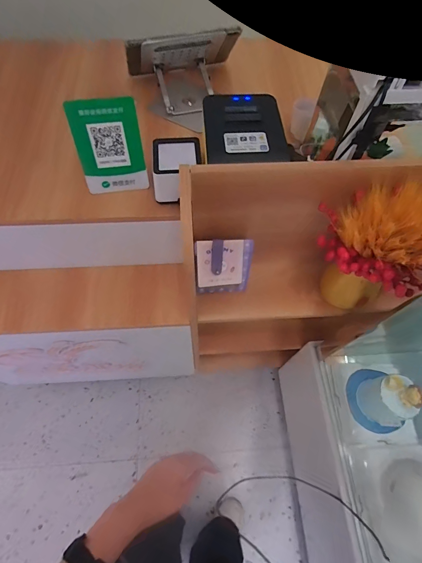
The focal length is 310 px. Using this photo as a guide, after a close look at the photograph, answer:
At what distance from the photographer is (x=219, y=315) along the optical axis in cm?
70.5

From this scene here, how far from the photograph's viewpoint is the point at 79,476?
115.3cm

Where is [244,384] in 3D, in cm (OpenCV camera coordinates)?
(13.8, 42.3, 129.2)

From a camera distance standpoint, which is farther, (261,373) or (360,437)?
(261,373)

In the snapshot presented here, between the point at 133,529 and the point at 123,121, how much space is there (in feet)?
1.979

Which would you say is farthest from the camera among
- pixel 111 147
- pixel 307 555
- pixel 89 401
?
pixel 89 401

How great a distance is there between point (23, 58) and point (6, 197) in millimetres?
464

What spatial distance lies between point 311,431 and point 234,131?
1049mm

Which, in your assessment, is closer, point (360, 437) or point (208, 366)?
point (360, 437)

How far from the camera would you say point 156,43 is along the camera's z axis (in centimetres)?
66.6

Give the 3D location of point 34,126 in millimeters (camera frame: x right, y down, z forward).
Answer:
(-390, -343, 696)

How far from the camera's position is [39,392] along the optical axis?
127.7 cm

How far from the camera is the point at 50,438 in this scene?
1.209 meters

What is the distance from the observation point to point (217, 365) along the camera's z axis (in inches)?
51.55

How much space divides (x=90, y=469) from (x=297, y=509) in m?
0.760

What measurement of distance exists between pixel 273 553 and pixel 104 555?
99.3 cm

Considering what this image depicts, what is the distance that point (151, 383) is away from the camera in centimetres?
130.6

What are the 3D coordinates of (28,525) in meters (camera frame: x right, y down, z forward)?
(-0.631, 0.843, 1.087)

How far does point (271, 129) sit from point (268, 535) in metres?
1.266

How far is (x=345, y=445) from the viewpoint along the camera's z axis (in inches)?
30.93

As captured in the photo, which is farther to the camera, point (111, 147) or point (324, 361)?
point (324, 361)

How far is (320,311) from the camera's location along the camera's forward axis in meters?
0.709

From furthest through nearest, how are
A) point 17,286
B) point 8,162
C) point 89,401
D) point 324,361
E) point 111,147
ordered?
point 89,401 > point 324,361 > point 17,286 > point 8,162 > point 111,147
